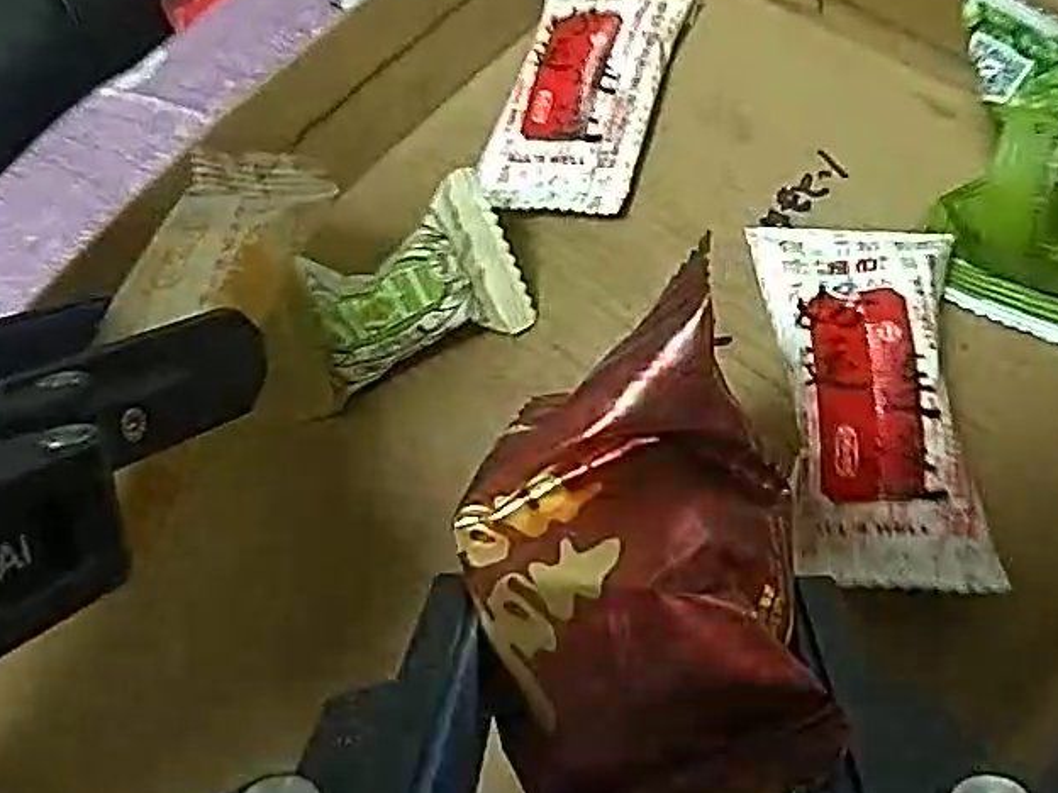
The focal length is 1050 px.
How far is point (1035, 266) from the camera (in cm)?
17.3
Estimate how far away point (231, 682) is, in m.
0.184
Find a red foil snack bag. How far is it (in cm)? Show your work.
Pixel: (623, 522)
Edges: (467, 581), (789, 507)
Size in the image = √((789 − 467)² + (581 − 507)²) = 330 px
Actual size ≈ 3.3 cm
Depth = focal length × actual size ÷ size in the image = 1050 × 3.3 ÷ 330 = 10.5 cm
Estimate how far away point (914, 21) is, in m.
0.211
